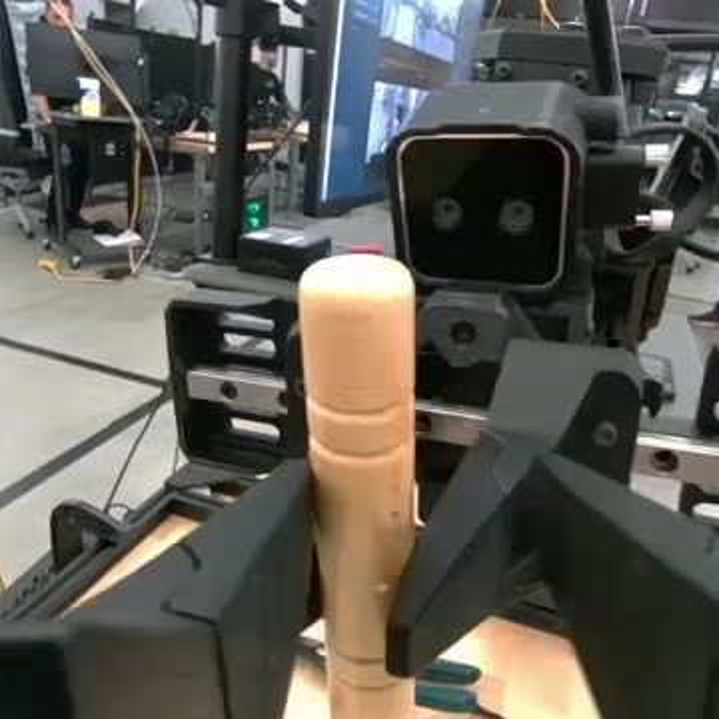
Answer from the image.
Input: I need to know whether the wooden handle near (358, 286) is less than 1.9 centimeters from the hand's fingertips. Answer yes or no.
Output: no
